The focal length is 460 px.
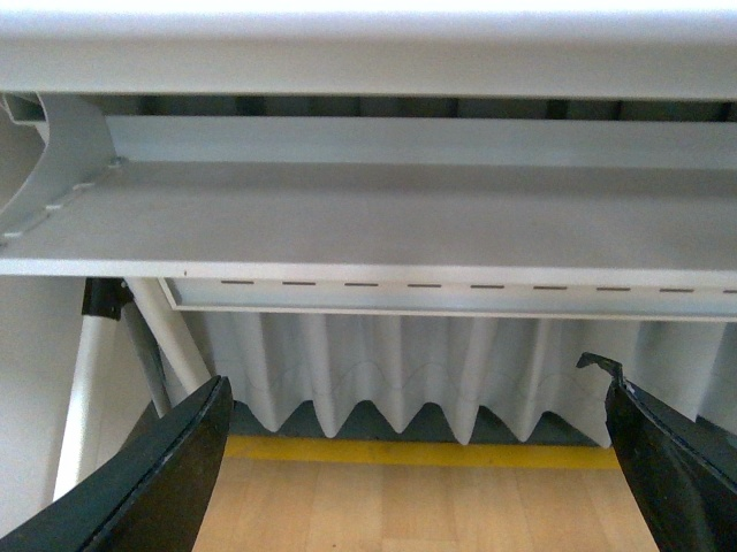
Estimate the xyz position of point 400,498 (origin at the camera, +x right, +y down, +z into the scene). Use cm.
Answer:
(5.4, 36.0, 76.2)

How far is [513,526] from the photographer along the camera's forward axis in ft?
2.376

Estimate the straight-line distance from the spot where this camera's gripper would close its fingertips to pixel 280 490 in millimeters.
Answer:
762

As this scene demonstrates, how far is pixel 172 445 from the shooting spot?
75 mm

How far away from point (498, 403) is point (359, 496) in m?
0.314

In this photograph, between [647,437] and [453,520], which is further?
[453,520]

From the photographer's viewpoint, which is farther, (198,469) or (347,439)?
(347,439)

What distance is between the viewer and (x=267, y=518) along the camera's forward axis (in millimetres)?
738

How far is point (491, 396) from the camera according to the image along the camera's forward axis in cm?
88.4

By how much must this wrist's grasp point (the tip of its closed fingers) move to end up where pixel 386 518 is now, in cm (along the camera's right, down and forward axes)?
(2.1, 36.0, 63.7)

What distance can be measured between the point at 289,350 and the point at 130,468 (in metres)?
0.822

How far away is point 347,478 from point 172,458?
2.549ft

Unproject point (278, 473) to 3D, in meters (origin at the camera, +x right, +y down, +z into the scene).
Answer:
(-0.156, 0.330, 0.792)

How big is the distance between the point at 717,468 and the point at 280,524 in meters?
0.777

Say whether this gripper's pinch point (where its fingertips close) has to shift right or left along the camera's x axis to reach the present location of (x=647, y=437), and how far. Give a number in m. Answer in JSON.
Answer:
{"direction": "right", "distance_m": 0.042}

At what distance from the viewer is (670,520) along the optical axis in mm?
79

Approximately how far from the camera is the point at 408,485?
77.9 centimetres

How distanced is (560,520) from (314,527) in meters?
0.391

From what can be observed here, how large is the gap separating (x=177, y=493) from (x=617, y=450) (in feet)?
0.277

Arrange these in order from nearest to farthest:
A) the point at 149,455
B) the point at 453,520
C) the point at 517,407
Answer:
1. the point at 149,455
2. the point at 453,520
3. the point at 517,407

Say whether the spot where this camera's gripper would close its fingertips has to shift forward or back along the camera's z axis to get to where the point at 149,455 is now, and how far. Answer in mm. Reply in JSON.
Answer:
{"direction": "back", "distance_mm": 29}

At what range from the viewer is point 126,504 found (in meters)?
0.064

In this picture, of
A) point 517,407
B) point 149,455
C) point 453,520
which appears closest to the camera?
point 149,455

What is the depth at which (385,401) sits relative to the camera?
2.824ft

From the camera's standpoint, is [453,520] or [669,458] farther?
[453,520]

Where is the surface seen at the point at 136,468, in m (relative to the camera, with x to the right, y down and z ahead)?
(-0.035, 0.029, 0.070)

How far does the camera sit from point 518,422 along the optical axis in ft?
2.742
